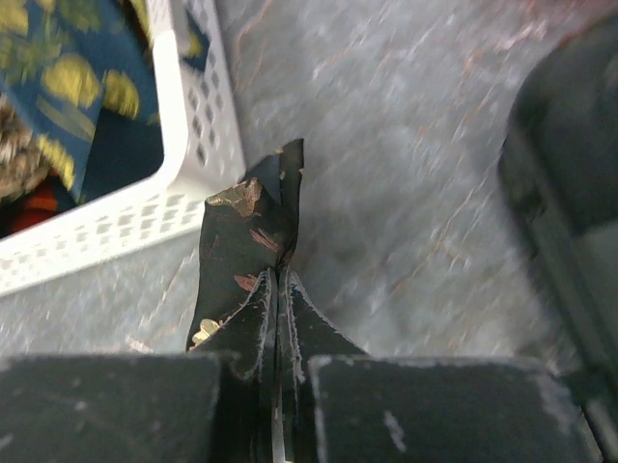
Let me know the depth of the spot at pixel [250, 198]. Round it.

0.14 m

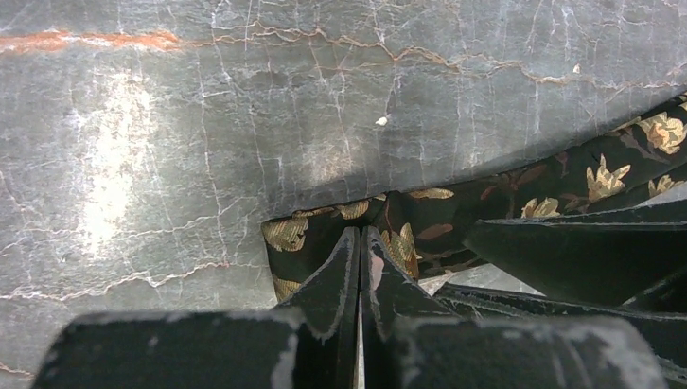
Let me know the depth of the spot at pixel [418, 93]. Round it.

0.17 m

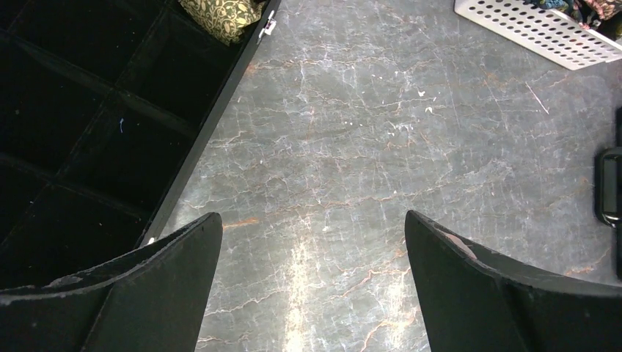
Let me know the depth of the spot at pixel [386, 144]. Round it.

0.41 m

